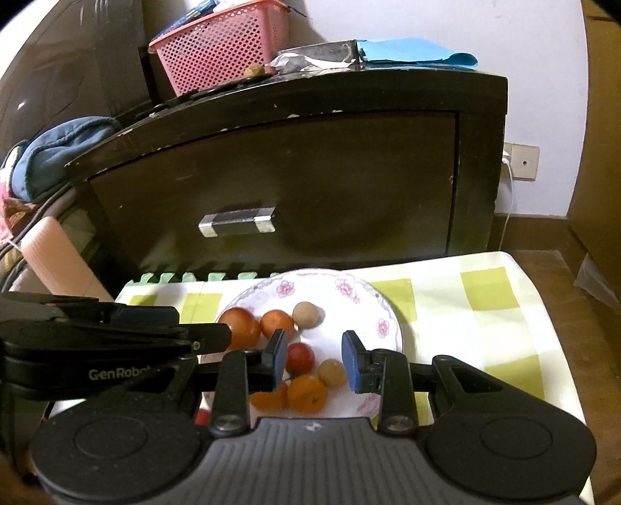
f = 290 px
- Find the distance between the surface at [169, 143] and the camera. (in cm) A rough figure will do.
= 25
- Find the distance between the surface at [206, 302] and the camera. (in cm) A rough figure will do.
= 34
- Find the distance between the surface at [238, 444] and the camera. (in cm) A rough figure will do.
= 5
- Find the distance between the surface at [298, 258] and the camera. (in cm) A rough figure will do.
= 33
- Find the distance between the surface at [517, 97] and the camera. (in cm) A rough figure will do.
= 44
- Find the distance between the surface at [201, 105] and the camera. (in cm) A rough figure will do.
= 22
